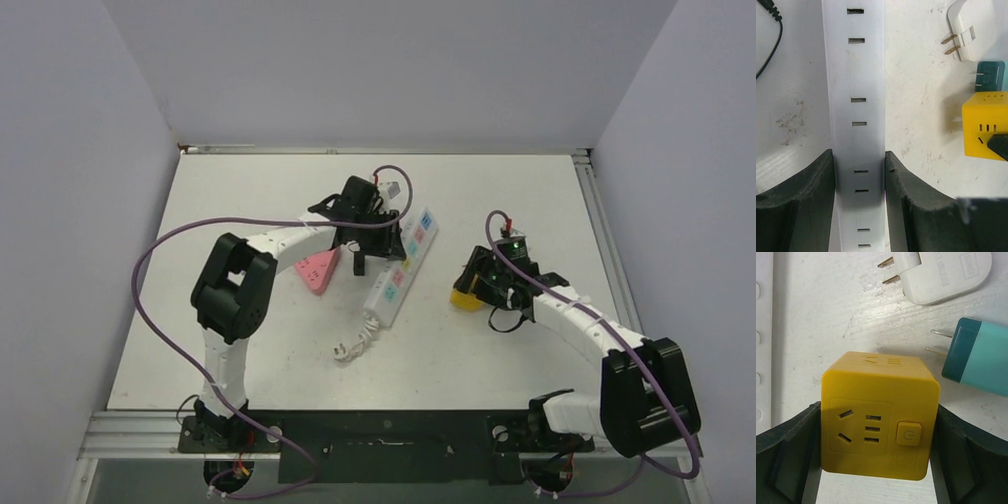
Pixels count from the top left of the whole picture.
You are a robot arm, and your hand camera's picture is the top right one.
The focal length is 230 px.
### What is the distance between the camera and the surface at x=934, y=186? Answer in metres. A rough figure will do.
0.30 metres from the camera.

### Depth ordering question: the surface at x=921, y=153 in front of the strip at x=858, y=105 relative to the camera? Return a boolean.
false

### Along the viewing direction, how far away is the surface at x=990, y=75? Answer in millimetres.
Estimated at 279 millimetres.

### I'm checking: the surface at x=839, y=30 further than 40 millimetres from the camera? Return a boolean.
true

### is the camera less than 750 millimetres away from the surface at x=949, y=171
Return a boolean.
true

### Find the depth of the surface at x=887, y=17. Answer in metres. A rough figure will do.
About 0.20 metres from the camera.

